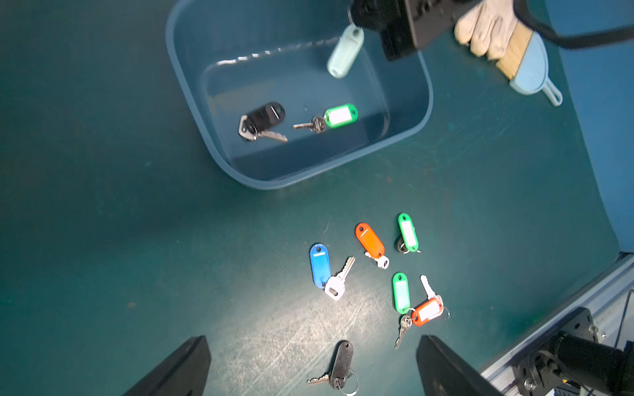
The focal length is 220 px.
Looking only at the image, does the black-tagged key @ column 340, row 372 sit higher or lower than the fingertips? lower
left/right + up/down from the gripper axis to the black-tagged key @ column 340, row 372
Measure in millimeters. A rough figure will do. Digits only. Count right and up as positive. 30, -182
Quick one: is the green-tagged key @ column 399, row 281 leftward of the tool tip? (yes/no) no
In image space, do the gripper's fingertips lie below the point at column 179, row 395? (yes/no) no
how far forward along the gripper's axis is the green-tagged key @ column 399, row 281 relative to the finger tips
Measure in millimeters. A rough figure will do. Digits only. 154
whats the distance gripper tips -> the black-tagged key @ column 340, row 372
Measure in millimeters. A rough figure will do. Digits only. 203
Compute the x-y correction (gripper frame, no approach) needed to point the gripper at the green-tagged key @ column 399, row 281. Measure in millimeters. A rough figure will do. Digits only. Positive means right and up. 111, -120
